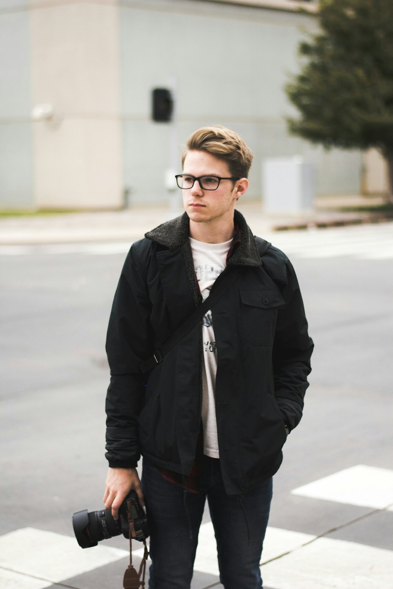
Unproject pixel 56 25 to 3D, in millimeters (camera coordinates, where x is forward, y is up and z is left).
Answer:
(32000, 9480, 4937)

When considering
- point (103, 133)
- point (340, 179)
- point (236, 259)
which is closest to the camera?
point (236, 259)

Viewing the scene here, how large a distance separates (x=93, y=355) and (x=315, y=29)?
3271 centimetres

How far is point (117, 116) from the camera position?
3228 centimetres

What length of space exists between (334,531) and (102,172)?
94.2ft

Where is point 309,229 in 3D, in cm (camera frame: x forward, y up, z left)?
(2498, 178, -310)

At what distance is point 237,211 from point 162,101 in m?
20.5

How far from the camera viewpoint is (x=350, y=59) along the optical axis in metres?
30.3

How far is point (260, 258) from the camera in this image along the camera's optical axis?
2727 mm

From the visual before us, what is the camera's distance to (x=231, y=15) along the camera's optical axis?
3447cm

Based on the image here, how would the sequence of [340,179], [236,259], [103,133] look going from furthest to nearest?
1. [340,179]
2. [103,133]
3. [236,259]

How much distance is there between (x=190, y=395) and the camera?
2.60 meters

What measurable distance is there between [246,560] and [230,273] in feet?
2.87

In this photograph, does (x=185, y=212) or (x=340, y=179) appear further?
(x=340, y=179)

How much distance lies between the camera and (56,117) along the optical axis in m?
32.7

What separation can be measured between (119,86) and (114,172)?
3.03 meters

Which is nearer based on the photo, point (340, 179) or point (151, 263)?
point (151, 263)

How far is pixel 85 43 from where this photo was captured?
31.5 m

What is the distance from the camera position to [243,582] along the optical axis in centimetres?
278

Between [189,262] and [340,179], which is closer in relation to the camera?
[189,262]

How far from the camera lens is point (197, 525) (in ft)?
9.05

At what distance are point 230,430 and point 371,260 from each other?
1457 centimetres

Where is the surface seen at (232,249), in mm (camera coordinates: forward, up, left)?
(2734, 137, -107)
